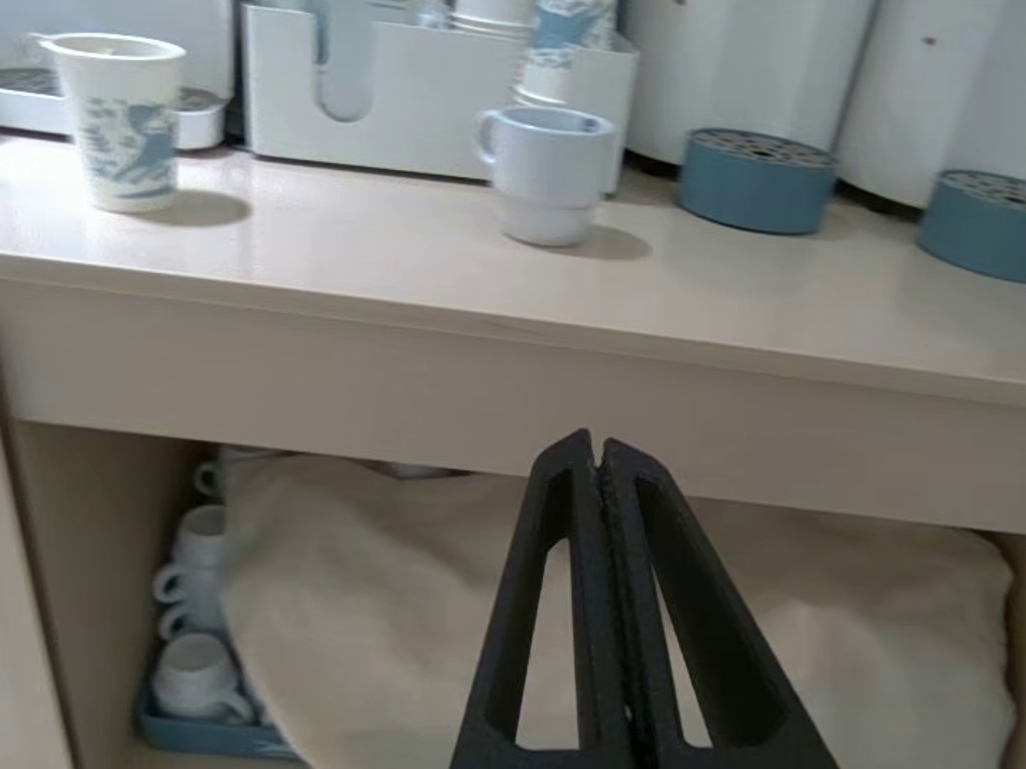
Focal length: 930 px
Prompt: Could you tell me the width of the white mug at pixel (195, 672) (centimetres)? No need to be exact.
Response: 8 centimetres.

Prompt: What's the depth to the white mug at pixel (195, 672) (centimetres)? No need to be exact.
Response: 82 centimetres.

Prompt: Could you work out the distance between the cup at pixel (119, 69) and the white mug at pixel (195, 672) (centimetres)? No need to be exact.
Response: 50 centimetres.

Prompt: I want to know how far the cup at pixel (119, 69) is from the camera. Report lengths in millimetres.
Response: 518 millimetres.

